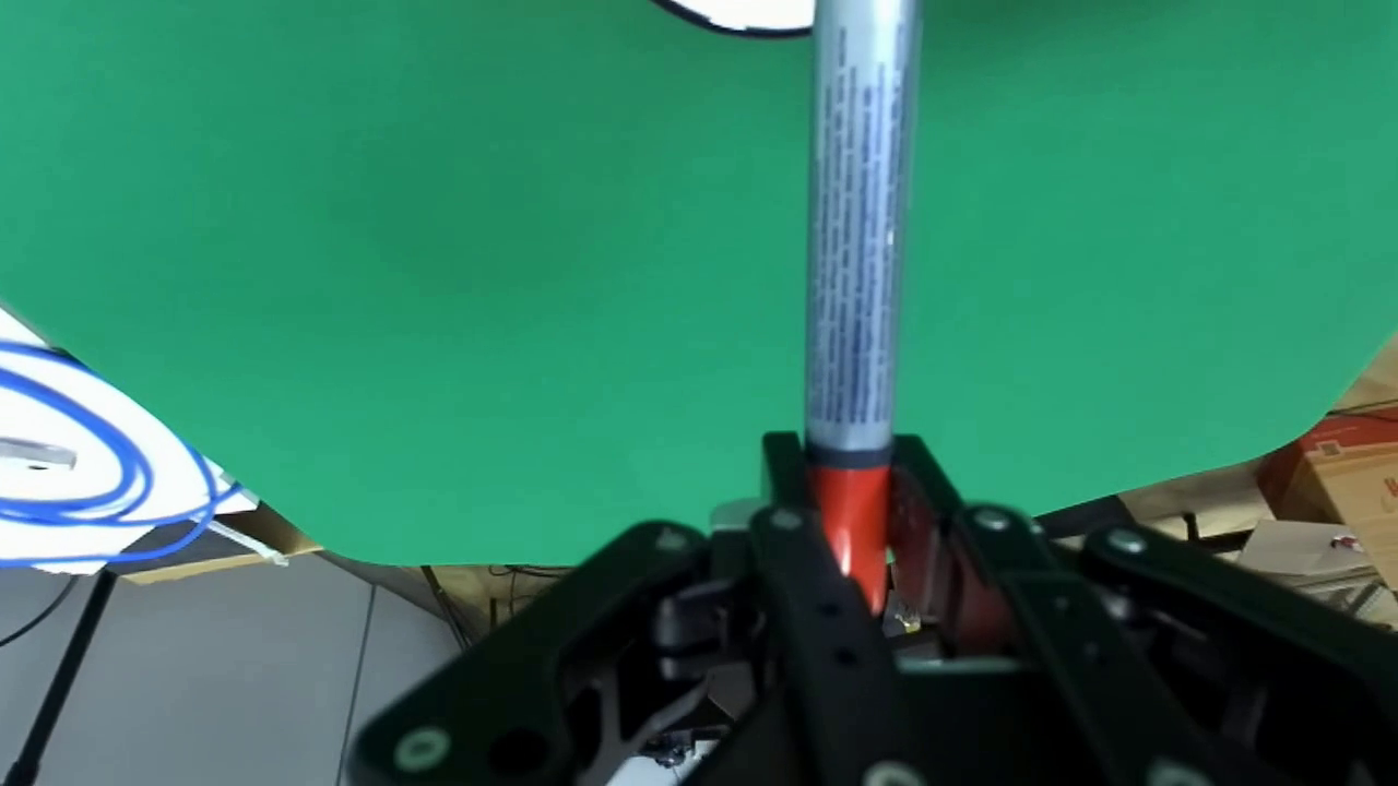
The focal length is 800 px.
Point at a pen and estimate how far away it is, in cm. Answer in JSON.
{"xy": [863, 241], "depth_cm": 14.1}
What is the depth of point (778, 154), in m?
0.333
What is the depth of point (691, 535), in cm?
12.3
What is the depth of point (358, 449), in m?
0.499
